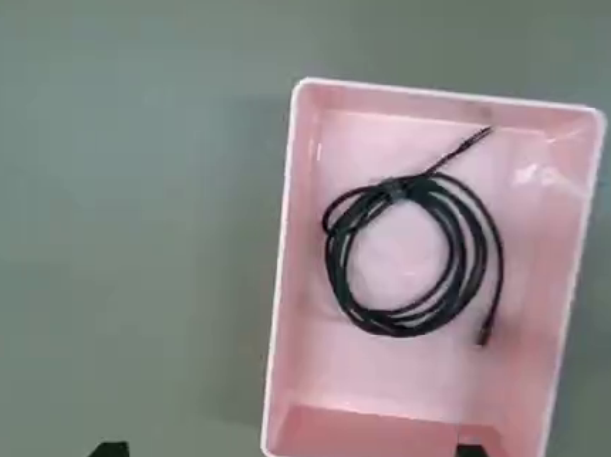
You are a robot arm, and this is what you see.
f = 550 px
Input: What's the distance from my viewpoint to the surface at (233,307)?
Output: It's about 21.5 inches away.
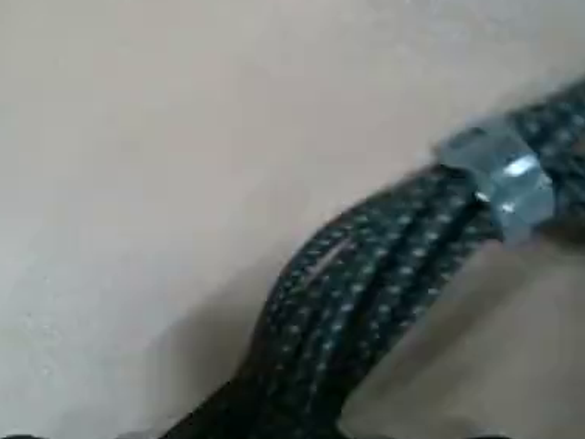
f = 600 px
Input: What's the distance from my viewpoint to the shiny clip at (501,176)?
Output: It's about 4.8 inches away.
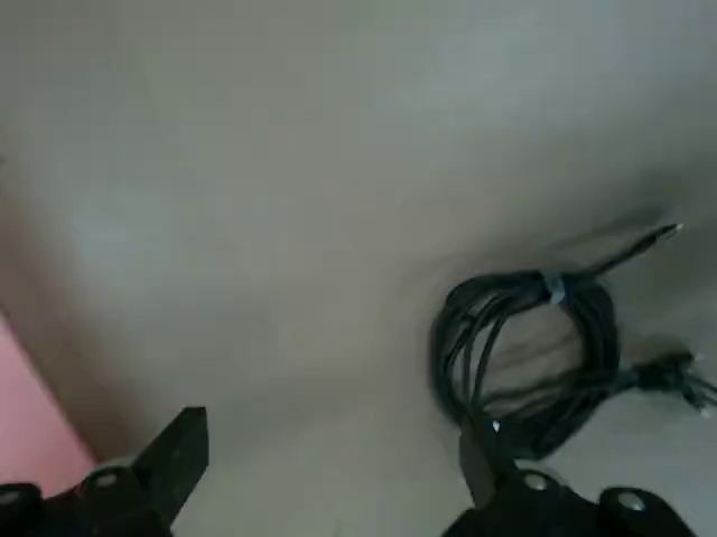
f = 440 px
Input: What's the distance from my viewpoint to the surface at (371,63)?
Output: It's about 11.6 inches away.
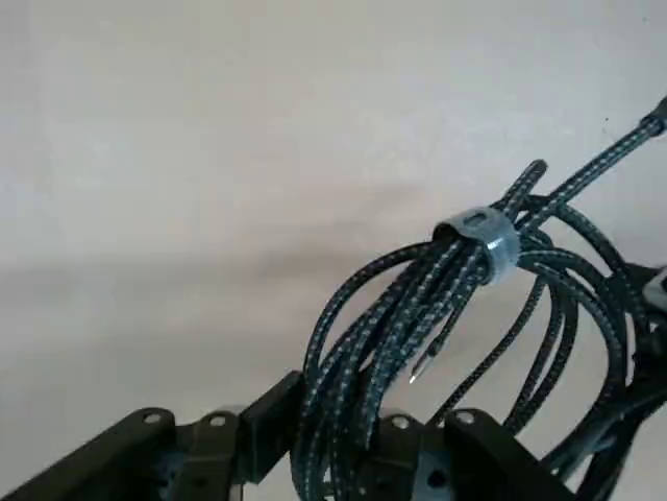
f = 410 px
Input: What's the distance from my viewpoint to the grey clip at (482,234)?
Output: It's about 4.7 inches away.
